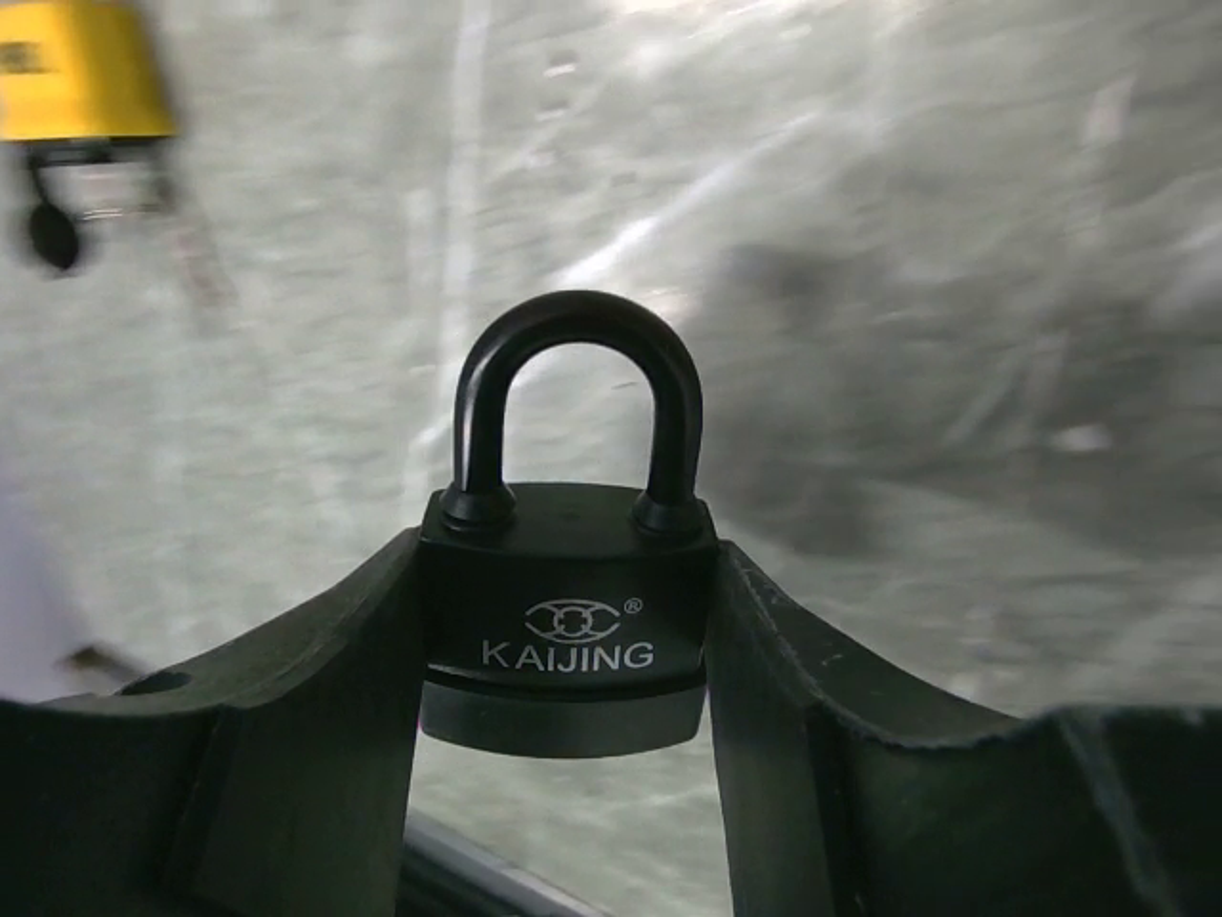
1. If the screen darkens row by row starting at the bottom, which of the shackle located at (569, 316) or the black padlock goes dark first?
the black padlock
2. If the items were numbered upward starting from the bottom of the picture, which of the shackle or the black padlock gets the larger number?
the shackle
